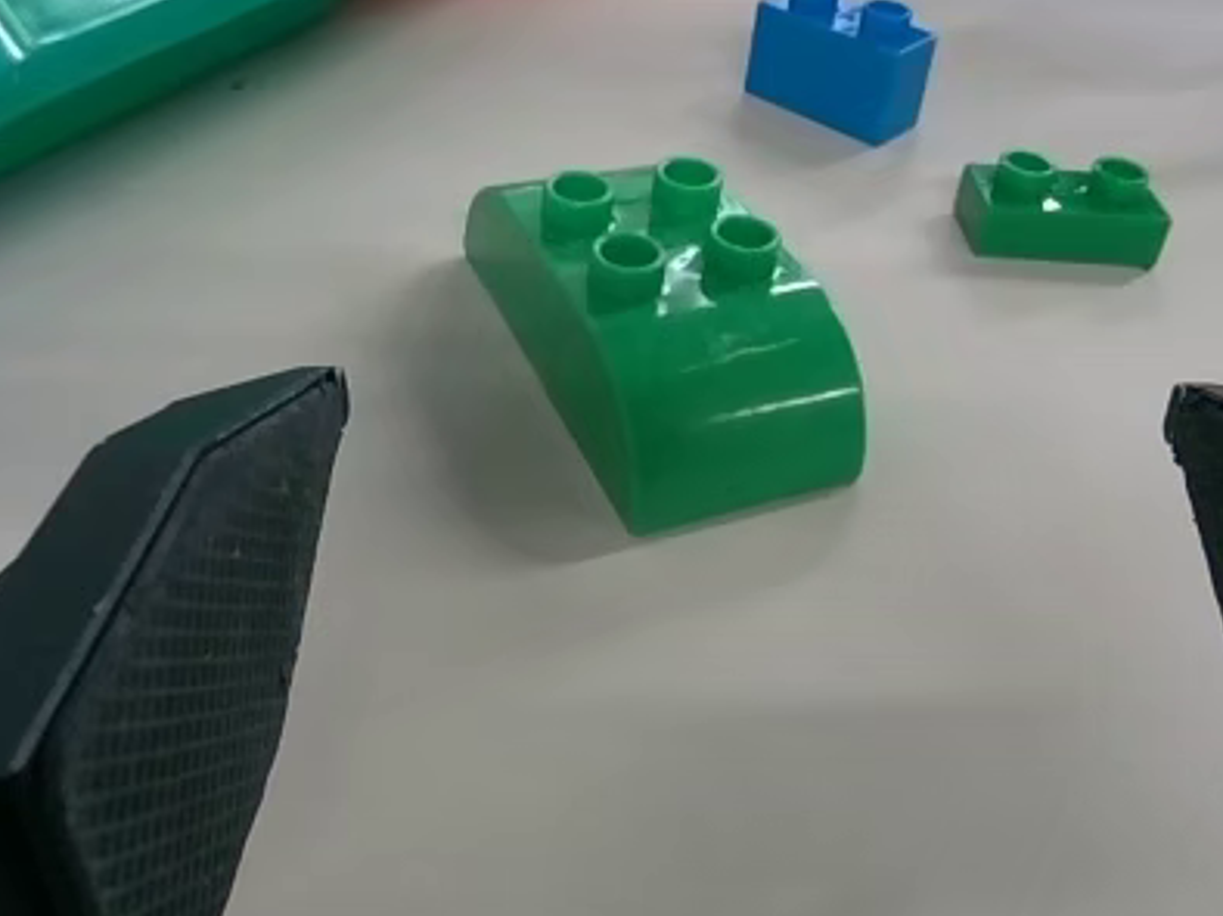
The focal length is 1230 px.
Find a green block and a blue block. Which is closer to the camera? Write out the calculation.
Green block: at (687, 346), depth ~ 14.6 cm
Blue block: at (839, 60), depth ~ 23.2 cm
Compare the depths: 14.6 < 23.2
Closer: green block
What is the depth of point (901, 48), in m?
0.23
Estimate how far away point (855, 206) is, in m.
0.22
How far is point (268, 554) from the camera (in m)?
0.08
